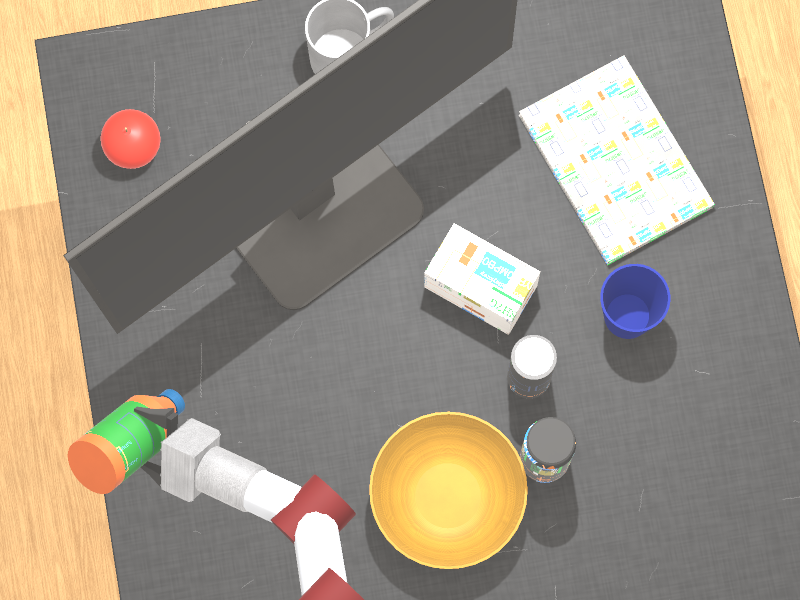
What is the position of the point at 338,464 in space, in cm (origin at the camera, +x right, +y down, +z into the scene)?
(-7.4, 19.9, 262.2)

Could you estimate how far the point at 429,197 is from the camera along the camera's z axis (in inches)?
106.05

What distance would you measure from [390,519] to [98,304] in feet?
1.490

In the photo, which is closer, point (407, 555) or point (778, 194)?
point (407, 555)

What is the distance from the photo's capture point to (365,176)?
8.826 feet

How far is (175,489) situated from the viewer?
224.0 cm

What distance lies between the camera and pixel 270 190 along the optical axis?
2.443 metres

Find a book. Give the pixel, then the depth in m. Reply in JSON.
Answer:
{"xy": [616, 160], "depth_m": 2.684}

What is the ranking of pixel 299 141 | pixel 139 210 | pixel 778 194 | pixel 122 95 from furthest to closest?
pixel 778 194 > pixel 122 95 > pixel 299 141 > pixel 139 210

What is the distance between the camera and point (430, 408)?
2635 mm

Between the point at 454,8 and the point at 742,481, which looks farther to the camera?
the point at 742,481

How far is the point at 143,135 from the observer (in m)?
2.650

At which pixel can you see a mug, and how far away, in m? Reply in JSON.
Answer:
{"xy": [338, 29], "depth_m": 2.739}

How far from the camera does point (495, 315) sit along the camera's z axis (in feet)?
8.508

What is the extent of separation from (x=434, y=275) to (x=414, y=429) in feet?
0.609

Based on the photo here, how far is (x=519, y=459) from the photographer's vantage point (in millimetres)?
2562

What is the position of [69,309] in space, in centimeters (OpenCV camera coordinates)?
(-52.4, 1.5, 343.4)

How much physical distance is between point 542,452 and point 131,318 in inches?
19.69

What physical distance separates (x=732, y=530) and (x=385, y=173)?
609mm
